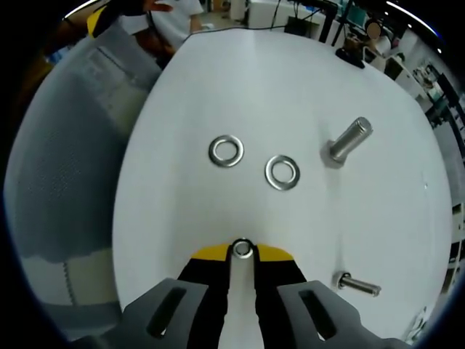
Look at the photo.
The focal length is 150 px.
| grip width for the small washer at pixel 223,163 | 3.5 centimetres |
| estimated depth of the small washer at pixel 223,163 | 14.7 centimetres |
